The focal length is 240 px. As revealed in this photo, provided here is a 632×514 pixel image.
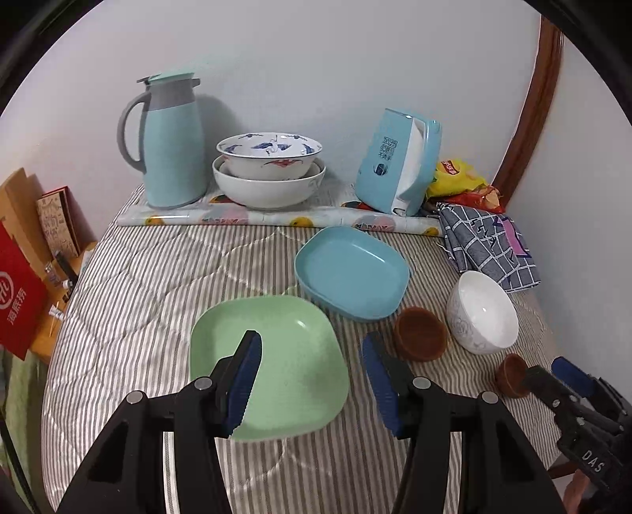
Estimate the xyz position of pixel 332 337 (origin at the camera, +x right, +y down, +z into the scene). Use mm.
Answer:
(20, 62, 234)

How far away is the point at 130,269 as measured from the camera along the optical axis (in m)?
0.28

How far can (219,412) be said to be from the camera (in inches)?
2.60

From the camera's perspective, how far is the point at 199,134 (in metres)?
0.34

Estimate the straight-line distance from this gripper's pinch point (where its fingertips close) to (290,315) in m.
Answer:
0.13

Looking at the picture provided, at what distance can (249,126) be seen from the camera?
415 millimetres

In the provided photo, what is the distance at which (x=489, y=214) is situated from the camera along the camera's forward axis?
15.76 inches

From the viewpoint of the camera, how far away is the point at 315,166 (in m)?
0.41

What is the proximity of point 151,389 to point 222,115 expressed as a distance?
1.573ft

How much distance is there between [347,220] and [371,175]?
112mm

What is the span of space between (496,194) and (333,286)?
0.46 m

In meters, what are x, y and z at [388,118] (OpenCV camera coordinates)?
(0.136, -0.275, 0.350)

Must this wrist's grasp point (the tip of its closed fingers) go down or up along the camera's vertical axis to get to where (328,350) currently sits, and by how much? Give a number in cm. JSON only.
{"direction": "down", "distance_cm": 4.1}

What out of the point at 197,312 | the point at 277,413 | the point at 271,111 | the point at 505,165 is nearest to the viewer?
the point at 277,413

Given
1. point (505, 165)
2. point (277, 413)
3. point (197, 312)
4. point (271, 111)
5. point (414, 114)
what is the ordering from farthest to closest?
1. point (505, 165)
2. point (271, 111)
3. point (414, 114)
4. point (197, 312)
5. point (277, 413)

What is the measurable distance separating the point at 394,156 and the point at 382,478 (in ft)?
1.50

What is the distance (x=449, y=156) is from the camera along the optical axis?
0.51 metres

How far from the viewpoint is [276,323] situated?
10.10 inches

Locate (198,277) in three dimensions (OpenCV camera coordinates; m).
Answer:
(-0.148, 0.003, 0.295)

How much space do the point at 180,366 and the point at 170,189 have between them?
295 millimetres

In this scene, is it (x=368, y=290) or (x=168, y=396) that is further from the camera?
(x=368, y=290)

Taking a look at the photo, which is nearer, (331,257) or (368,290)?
(368,290)

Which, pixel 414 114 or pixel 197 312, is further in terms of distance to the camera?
pixel 414 114

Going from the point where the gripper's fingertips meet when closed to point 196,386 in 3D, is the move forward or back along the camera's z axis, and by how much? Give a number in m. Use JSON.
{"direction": "back", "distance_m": 0.058}

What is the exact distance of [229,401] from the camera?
70mm

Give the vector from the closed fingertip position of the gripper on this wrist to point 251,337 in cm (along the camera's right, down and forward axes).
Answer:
(-2.8, -0.5, -2.2)

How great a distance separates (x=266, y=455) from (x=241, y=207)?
0.35m
